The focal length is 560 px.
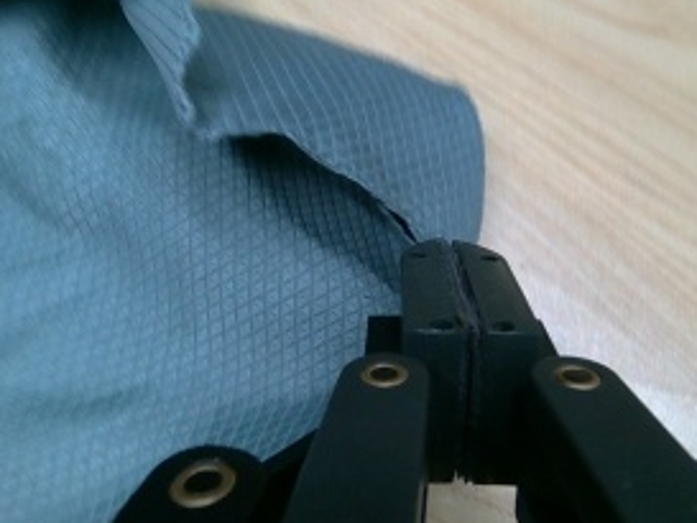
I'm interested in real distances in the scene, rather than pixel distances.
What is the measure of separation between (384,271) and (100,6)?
0.097 metres

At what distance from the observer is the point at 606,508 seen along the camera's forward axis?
50mm

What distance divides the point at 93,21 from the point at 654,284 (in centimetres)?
15.0

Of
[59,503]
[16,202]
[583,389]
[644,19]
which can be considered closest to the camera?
[583,389]

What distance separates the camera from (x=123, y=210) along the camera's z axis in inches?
4.35

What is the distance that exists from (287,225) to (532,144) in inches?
2.95

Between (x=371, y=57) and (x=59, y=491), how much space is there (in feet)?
0.351

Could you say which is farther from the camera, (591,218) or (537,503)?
(591,218)

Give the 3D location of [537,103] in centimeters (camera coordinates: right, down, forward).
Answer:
(5.3, -4.5, 15.2)

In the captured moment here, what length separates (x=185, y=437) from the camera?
0.319 ft

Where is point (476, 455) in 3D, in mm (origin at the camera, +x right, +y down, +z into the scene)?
(19, 28, 79)

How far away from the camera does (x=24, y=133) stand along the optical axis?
11.5 centimetres

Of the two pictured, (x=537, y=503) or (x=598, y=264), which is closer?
(x=537, y=503)

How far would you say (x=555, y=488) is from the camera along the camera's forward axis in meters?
0.067

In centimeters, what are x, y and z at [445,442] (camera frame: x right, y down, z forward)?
(1.4, 2.7, 8.0)

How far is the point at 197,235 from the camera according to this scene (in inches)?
4.29

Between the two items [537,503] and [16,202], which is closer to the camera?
[537,503]

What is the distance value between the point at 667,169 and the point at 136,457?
0.145 metres

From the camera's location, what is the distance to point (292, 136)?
0.110 m

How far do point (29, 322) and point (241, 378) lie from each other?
3.9 cm

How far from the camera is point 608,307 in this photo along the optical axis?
130 millimetres

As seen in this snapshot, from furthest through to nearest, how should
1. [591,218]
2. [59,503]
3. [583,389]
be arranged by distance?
1. [591,218]
2. [59,503]
3. [583,389]

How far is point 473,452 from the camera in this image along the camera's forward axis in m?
0.079
